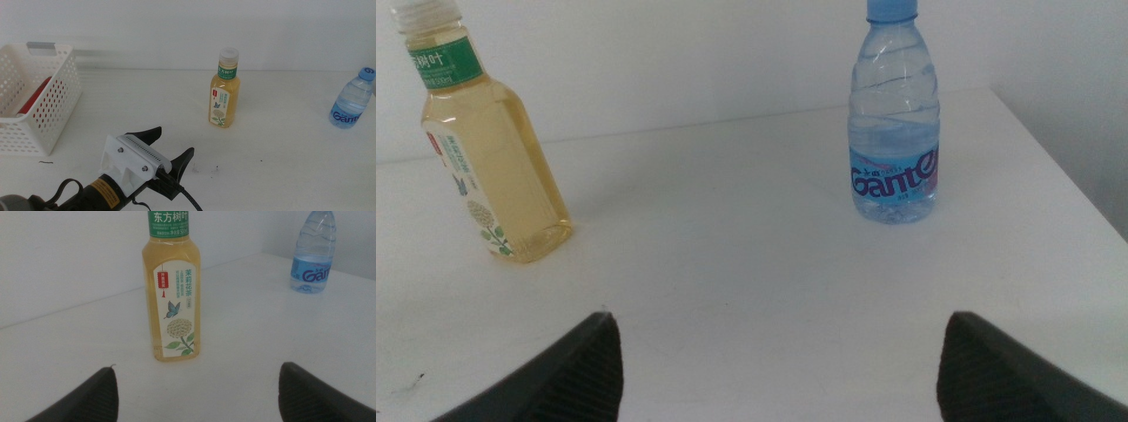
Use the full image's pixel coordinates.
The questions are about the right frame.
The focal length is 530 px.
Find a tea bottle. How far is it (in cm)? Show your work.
Location: (487, 165)
Edges: (433, 148), (521, 101)
Span in pixels = √((521 - 433)² + (148 - 101)²) = 100 px
True span ≈ 7.1 cm
Depth = focal length × true span / span in pixels = 530 × 7.1 / 100 = 37.6 cm
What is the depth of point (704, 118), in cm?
62.9
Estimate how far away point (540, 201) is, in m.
0.426
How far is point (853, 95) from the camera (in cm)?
37.8
